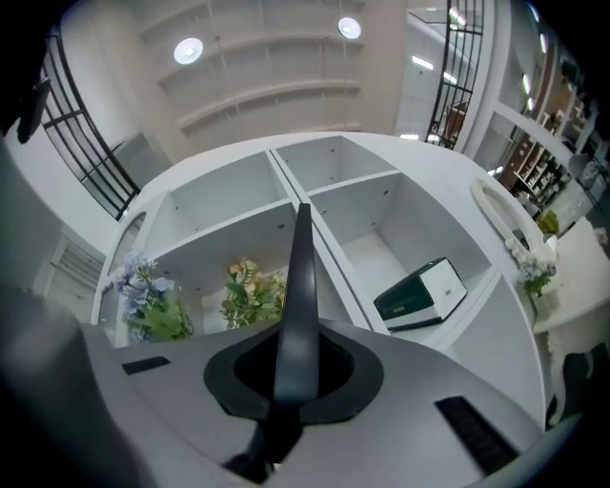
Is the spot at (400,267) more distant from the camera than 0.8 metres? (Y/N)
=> N.
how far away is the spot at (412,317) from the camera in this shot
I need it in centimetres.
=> About 18.2 centimetres.
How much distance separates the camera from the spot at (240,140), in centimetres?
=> About 323.4 centimetres.
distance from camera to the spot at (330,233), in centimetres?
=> About 22.2 centimetres.
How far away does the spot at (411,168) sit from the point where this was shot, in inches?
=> About 31.6 inches.
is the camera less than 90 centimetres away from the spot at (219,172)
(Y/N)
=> Y.
